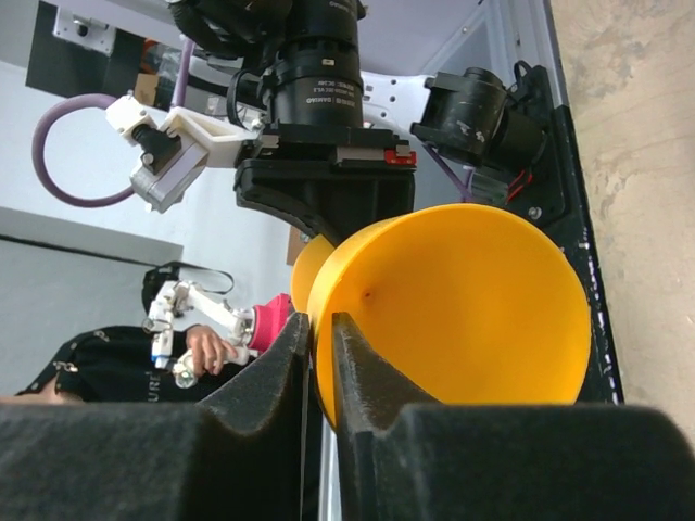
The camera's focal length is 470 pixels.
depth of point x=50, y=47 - 1013 millimetres
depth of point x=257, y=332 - 1092 millimetres
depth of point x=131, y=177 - 251 millimetres
